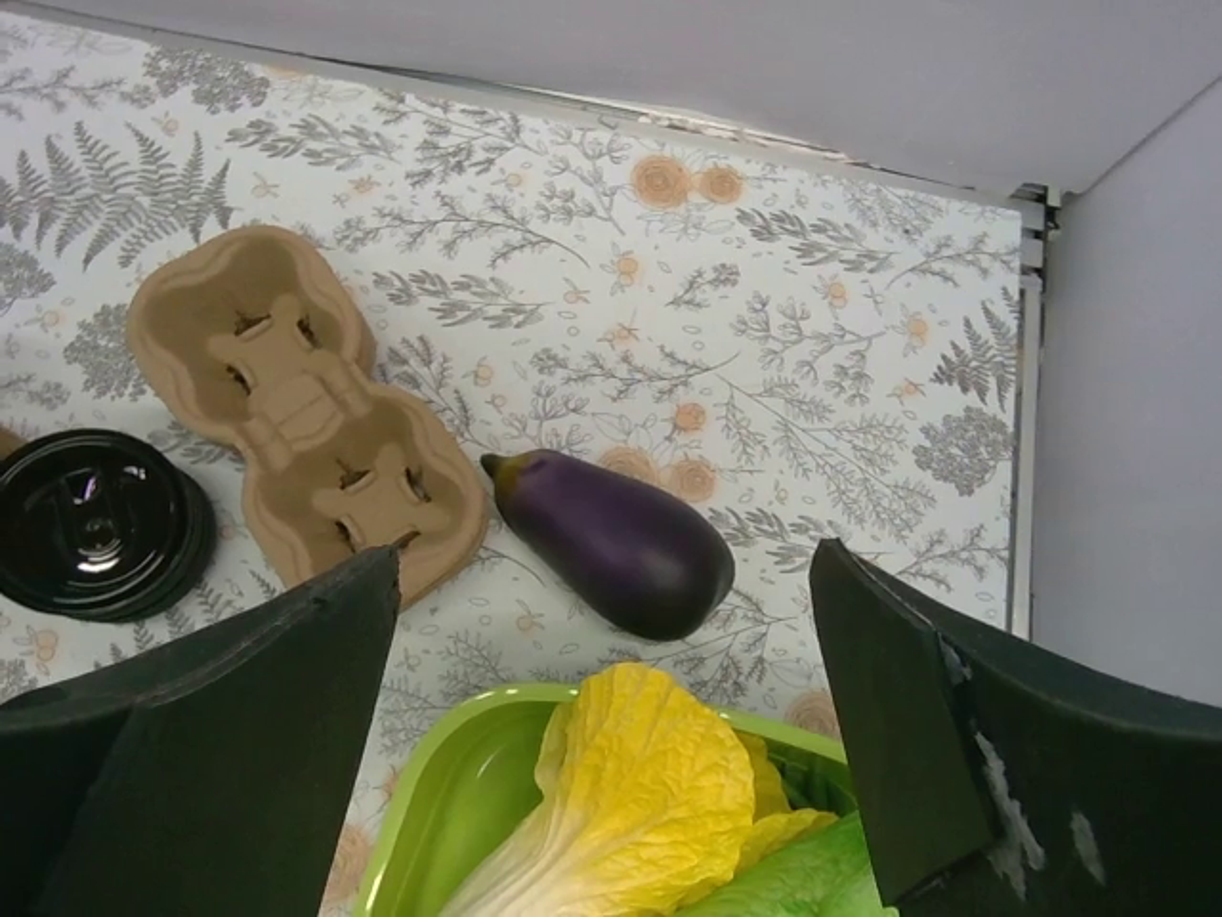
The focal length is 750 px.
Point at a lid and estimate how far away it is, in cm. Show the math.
Pixel: (107, 533)
Endpoints: (107, 430), (107, 619)
Size in the image = 619 − 430 = 189 px
Real size ≈ 9.1 cm
Distance from the camera = focal length × real size ÷ size in the image = 750 × 9.1 ÷ 189 = 36.1 cm
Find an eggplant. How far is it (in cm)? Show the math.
Pixel: (646, 562)
Endpoints: (530, 453), (706, 617)
Size in the image = √((706 − 530)² + (617 − 453)²) = 241 px
Real size ≈ 12.7 cm
Distance from the camera = focal length × real size ÷ size in the image = 750 × 12.7 ÷ 241 = 39.5 cm
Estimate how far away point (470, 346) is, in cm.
46.2
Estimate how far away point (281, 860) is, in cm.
9.8
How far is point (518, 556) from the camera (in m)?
0.438
